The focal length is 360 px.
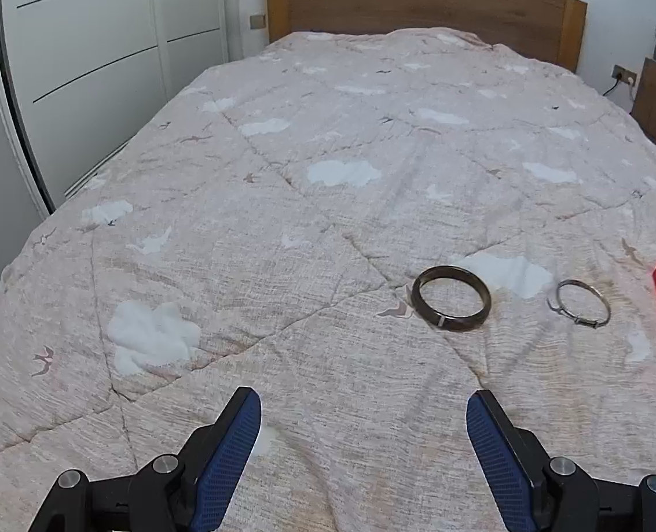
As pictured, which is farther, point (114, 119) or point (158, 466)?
point (114, 119)

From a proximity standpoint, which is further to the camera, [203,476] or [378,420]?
[378,420]

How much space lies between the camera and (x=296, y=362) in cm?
27.6

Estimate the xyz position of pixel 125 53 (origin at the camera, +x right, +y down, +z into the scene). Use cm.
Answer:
(-71.5, -74.9, 92.7)

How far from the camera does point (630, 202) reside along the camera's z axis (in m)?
0.47

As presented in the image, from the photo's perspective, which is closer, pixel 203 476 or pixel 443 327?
pixel 203 476

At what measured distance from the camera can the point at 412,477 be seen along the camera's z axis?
0.21 metres

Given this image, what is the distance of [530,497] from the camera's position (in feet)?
0.18

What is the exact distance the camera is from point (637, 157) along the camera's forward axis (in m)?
0.65

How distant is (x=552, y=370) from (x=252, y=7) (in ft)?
6.75

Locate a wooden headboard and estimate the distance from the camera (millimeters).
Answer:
[425, 6], 1318 millimeters

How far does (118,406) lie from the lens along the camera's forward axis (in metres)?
0.25

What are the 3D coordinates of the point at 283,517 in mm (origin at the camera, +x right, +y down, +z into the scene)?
(-34, 166, 194)

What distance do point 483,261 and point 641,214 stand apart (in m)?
0.41

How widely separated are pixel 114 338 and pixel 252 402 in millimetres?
265

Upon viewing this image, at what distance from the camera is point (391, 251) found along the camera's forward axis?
364mm

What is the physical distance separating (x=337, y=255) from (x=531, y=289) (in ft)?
0.66

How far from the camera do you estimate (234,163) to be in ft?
1.79

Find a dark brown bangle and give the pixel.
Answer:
[451, 299]

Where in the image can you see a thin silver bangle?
[579, 302]

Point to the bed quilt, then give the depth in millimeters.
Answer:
(298, 231), 393 millimeters
